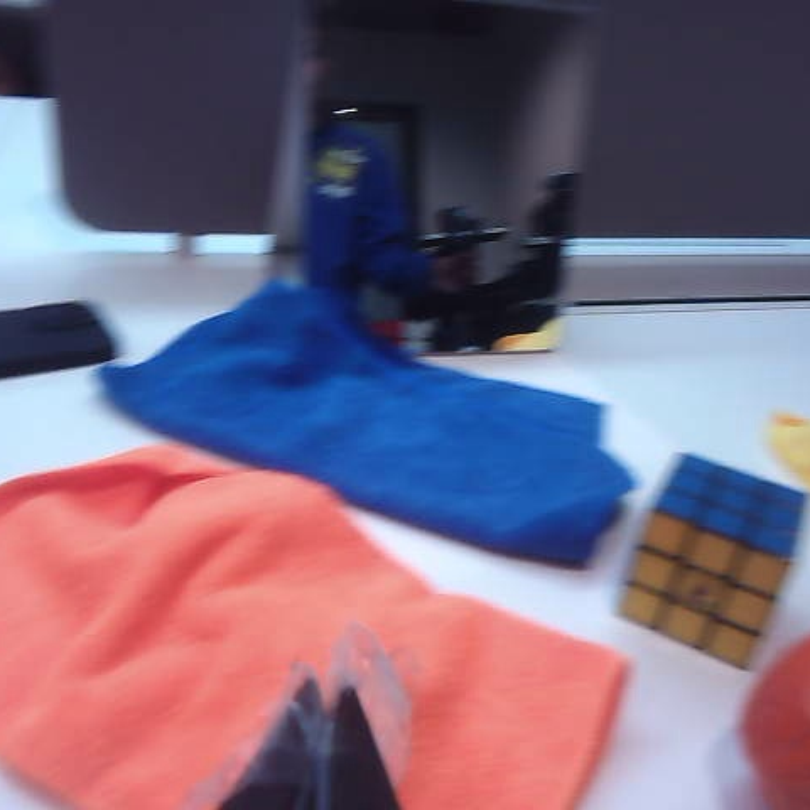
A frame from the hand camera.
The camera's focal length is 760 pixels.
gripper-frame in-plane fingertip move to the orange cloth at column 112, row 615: left: 9.9 centimeters / down: 12.8 centimeters
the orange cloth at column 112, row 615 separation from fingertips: 22.0 centimeters
